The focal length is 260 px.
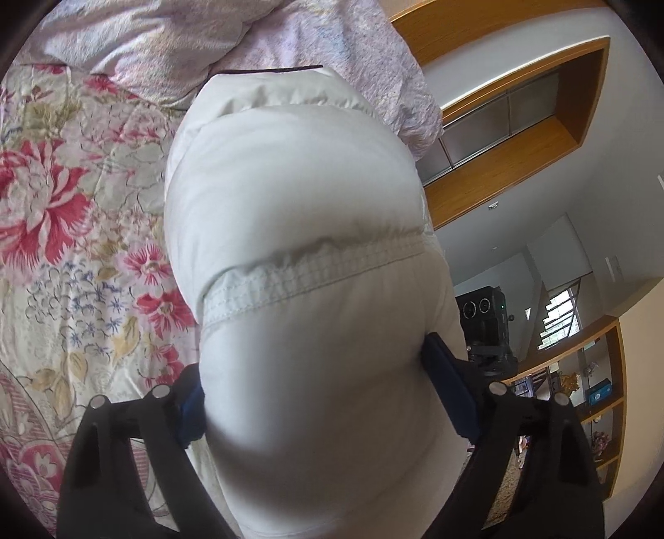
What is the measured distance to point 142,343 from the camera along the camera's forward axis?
0.387ft

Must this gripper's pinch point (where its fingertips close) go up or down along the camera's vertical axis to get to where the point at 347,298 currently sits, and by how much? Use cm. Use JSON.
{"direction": "up", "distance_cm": 2.5}

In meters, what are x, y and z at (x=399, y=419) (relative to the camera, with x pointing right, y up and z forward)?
(0.028, -0.061, 0.089)

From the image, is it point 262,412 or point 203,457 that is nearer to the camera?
point 262,412

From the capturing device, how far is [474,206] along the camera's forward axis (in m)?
1.415

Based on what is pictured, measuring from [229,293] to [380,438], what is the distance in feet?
0.256

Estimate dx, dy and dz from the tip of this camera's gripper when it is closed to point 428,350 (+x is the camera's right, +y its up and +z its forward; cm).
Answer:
(4.2, 0.1, -3.1)

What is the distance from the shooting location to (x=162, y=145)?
18.4 cm

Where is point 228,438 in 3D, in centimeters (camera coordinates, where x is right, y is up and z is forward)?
(-3.5, -5.6, 6.7)

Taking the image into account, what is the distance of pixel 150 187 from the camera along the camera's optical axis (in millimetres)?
161

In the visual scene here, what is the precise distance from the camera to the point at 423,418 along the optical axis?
95 mm

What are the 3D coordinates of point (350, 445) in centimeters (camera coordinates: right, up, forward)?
(0.7, -6.4, 7.7)

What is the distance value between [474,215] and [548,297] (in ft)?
11.493

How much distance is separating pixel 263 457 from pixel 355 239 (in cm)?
8.5

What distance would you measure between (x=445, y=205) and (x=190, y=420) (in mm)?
1730

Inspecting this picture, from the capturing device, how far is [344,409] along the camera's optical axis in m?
0.079

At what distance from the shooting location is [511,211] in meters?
1.719

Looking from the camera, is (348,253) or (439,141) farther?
(439,141)

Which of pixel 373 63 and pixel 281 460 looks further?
pixel 373 63

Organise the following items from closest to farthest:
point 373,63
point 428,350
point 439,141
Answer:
1. point 428,350
2. point 373,63
3. point 439,141

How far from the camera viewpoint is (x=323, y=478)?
0.229 feet

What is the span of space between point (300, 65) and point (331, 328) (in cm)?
35.8

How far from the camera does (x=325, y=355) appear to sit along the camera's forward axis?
0.079 metres

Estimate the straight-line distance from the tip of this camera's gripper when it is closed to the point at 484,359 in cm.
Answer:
17.3

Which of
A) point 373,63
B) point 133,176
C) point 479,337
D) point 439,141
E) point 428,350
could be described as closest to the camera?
point 428,350

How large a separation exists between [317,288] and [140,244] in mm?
144

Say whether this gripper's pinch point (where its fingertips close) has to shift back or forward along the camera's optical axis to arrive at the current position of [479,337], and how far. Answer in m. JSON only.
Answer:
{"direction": "forward", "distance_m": 0.145}
